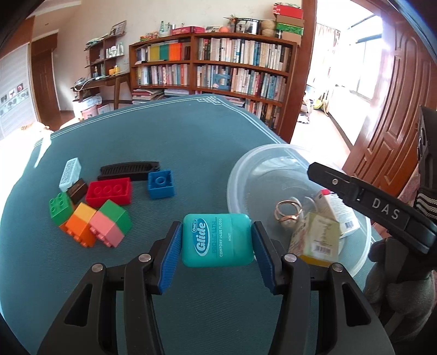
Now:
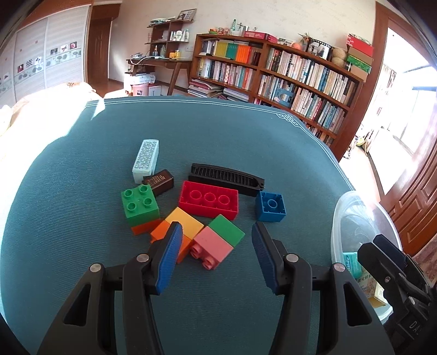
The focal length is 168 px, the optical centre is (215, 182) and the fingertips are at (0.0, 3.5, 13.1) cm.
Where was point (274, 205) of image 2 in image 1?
[161, 181]
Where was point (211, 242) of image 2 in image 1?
[100, 222]
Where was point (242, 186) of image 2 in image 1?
[136, 173]
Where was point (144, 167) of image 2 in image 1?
[66, 181]
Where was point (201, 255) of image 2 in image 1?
[97, 234]
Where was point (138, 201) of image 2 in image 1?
[57, 205]
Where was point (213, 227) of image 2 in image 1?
[102, 210]
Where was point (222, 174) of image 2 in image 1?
[121, 168]
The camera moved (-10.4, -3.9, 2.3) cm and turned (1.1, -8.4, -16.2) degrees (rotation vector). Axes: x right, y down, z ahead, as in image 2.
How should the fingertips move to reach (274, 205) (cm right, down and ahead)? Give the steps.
Same point in image 1: (161, 181)
Lens distortion: small
Without the rotation = (161, 181) rotated by (-1.1, 8.4, 16.2) degrees = (189, 173)
Parallax in x = 189 - 274 = -85 px
Pixels from centre = 189 - 215 = -26 px
Depth = (focal length * move right - pixels from centre * move ahead) / parallax = (168 * (-10.4) - (-26) * 2.3) / (-85) = (-1747.2 - (-59.8)) / (-85) = -1687.4 / (-85) = 19.9 cm
Right of the camera: about 7.3 cm
Down from the camera: about 2.9 cm
Offset = (right, down, depth) - fingertips = (7.3, 2.9, 19.9) - (0.0, 3.5, 13.1) = (7.3, -0.6, 6.8) cm
Is that point where the fingertips would close? no
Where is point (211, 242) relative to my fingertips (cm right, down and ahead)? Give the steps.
Same point in image 1: (100, 222)
Lens distortion: too large to triangulate
Estimated depth: about 13.7 cm
Right of the camera: about -0.3 cm
Down from the camera: about 5.2 cm
Offset = (right, down, depth) - fingertips = (-0.3, 5.2, 13.7) - (0.0, 3.5, 13.1) = (-0.3, 1.7, 0.6) cm
Is that point where the fingertips would close? no
